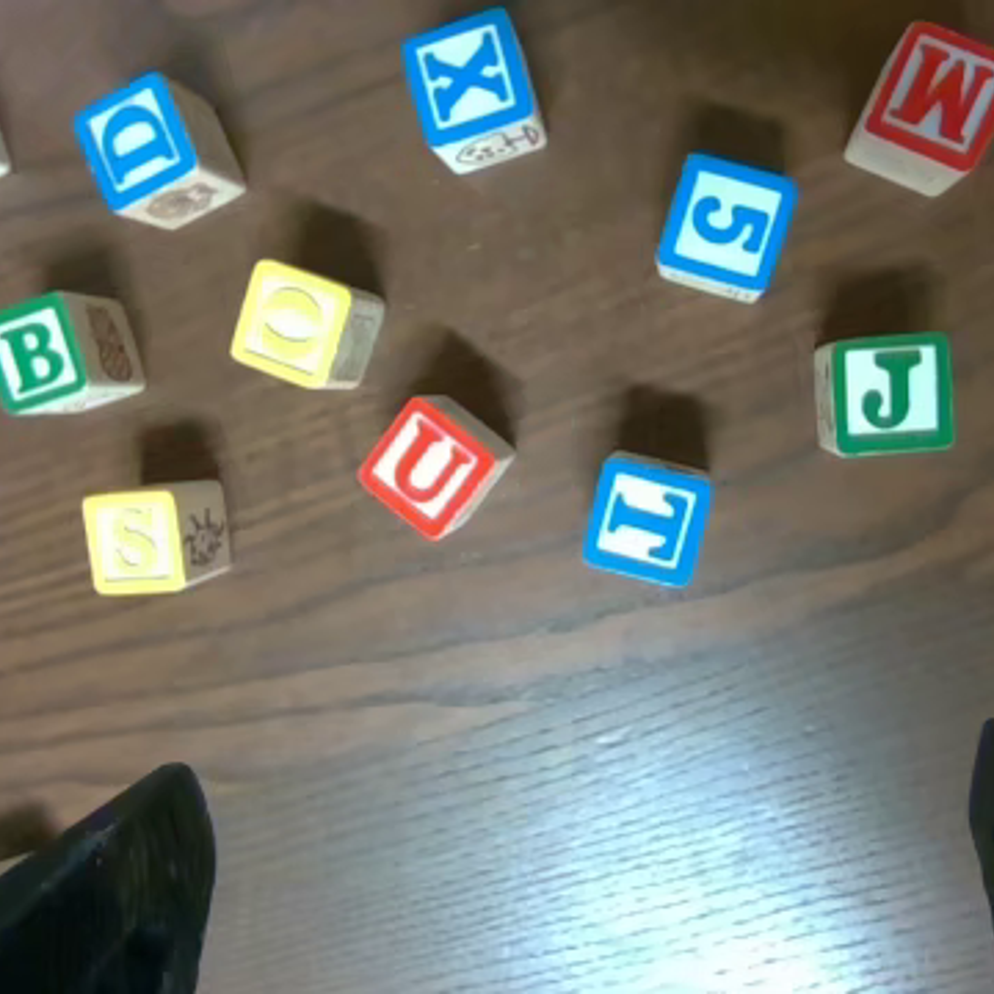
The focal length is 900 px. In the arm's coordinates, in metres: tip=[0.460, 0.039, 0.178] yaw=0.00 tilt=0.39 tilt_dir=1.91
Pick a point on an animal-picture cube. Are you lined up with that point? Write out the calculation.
Animal-picture cube: at (164, 164)
Spot straight below the gripper: (640, 586)
Error right in the picture ≈ -0.135 m
Error up in the picture ≈ 0.116 m
Picture right, in the arm's axes = (cos(yaw), sin(yaw)) = (cos(0.00), sin(0.00)) = (1.000, 0.000)
Picture up, in the arm's axes = (-sin(yaw), cos(yaw)) = (0.000, 1.000)
Move = error right × picture right + error up × picture up = -0.135 × (1.000, 0.000) + 0.116 × (0.000, 1.000) = (-0.135, 0.116) m
Goal = tip + move = (0.460, 0.039) + (-0.135, 0.116) = (0.325, 0.155) m
Length of the move = √((-0.135)² + 0.116²) = 0.178 m
Lined up (within 0.02 m)? 0.178 ≥ 0.02, so no
